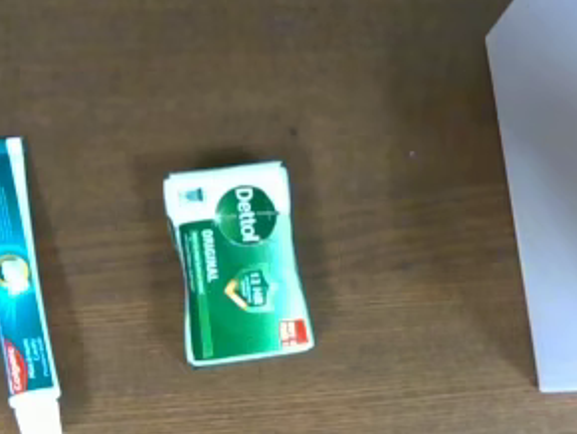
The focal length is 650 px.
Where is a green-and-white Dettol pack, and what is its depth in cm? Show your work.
Pixel: (227, 204)
Edge pixels: (225, 169), (251, 358)
Apparent size = √((251 - 225)² + (358 - 169)²) = 191 px
True size ≈ 8.5 cm
Distance from the camera = focal length × true size / apparent size = 650 × 8.5 / 191 = 28.9 cm
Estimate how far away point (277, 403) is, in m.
0.30
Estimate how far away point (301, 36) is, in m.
0.34
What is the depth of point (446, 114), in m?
0.34
